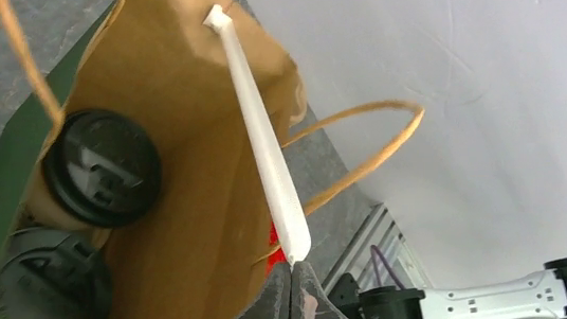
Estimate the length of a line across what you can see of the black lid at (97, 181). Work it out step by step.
Physical size ~ 8.2 cm
Edge pixels: (77, 217), (132, 122)
Size in pixels = sqrt((132 - 77)**2 + (217 - 122)**2) = 110 px
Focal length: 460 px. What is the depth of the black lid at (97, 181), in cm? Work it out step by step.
Depth = focal length * physical size / size in pixels = 460 * 8.2 / 110 = 34.3 cm
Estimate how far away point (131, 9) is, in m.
0.28
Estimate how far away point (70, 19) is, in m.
0.50
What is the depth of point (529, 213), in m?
0.77
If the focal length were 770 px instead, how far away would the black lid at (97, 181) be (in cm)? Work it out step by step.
Depth = focal length * physical size / size in pixels = 770 * 8.2 / 110 = 57.4 cm
